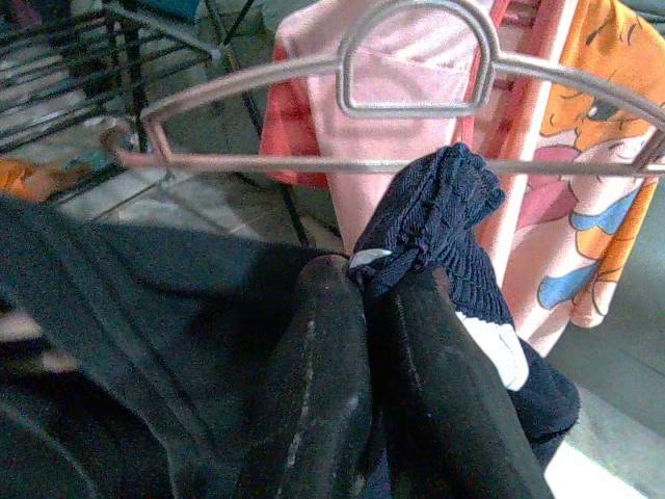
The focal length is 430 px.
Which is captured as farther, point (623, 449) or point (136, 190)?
point (136, 190)

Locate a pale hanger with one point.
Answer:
(416, 103)

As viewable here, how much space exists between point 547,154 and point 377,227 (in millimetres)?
388

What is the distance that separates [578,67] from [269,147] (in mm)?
284

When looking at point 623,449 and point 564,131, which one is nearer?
point 564,131

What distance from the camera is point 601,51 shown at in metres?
0.349

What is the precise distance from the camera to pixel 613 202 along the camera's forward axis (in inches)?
17.74

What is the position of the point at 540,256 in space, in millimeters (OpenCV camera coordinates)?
(243, 6, 502)

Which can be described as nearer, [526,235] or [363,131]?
[363,131]

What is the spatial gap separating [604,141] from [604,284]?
0.184 metres

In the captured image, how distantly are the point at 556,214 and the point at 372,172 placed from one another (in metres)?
0.225

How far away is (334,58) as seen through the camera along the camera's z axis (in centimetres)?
33.6

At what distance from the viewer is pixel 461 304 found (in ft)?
0.354

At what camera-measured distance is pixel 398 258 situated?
0.080 metres

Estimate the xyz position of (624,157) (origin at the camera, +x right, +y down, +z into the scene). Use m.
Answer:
(0.288, -0.094, 0.419)

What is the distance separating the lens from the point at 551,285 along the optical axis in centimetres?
52.8

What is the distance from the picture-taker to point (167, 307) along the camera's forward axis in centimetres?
11.4

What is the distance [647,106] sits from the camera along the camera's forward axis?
1.204ft
